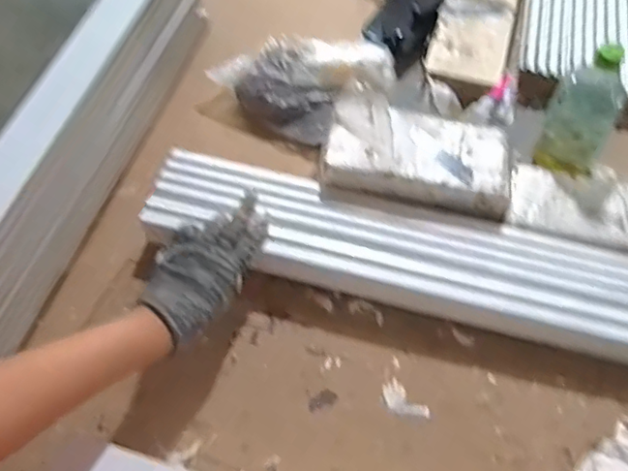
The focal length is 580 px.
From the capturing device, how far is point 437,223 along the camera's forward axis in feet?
2.237

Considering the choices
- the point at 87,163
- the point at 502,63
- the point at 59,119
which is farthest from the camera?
the point at 502,63

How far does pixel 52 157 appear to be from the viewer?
0.602m

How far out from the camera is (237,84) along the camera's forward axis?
81.6 centimetres

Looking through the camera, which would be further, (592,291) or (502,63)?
(502,63)

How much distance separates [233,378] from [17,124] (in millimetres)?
345

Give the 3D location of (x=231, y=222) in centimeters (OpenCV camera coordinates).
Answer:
(-9.2, -1.5, 65.9)

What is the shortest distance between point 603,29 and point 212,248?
70.2 cm

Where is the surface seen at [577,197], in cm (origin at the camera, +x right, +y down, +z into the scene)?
(32.5, -4.7, 69.2)

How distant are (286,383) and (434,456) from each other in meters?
0.175

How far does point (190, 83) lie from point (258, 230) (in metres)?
0.353

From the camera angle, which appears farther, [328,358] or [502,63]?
[502,63]

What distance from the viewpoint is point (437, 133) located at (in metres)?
0.706

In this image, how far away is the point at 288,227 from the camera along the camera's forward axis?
0.680m

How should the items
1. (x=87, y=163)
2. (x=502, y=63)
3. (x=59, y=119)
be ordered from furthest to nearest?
(x=502, y=63)
(x=87, y=163)
(x=59, y=119)

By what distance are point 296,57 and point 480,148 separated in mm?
295

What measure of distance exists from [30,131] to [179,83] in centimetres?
31.3

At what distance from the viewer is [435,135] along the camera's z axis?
0.705 m

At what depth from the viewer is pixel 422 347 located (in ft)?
2.176

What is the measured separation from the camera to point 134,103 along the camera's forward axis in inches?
29.15

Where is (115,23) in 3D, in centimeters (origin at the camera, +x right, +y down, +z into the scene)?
(-22.5, -24.1, 66.4)

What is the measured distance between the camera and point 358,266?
0.689m
